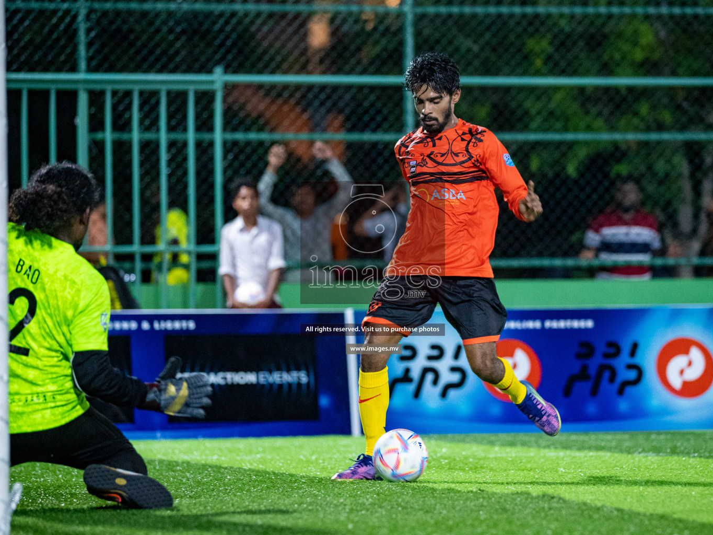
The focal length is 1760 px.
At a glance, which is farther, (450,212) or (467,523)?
(450,212)

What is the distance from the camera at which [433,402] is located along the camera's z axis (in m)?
14.3

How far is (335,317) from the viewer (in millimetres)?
14455

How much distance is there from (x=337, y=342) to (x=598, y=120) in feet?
15.9

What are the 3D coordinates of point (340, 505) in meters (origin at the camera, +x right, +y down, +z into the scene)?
(-0.07, 1.00, 7.38)

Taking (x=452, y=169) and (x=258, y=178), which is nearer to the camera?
(x=452, y=169)

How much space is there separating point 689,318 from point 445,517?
27.1 ft

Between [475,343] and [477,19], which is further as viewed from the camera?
[477,19]

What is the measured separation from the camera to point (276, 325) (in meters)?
14.4

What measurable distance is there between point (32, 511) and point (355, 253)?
8.94 m

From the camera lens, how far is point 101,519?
22.6 feet

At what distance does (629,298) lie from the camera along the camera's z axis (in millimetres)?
16961

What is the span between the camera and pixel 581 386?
47.3 ft

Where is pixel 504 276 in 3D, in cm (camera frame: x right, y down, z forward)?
(147, 9, 1757)

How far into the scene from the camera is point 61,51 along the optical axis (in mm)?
16432

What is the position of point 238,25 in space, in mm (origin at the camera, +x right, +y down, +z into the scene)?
(-1149, -2366, 17245)

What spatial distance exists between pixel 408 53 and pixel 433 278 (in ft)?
25.0

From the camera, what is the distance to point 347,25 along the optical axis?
57.9ft

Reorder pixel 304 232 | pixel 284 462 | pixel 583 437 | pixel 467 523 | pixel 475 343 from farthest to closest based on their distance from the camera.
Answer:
pixel 304 232
pixel 583 437
pixel 284 462
pixel 475 343
pixel 467 523

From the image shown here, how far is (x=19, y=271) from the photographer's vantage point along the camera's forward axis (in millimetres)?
6915

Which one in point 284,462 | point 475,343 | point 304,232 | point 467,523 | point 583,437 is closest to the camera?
point 467,523

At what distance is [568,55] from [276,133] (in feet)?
11.1

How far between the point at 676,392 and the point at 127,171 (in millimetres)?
5546
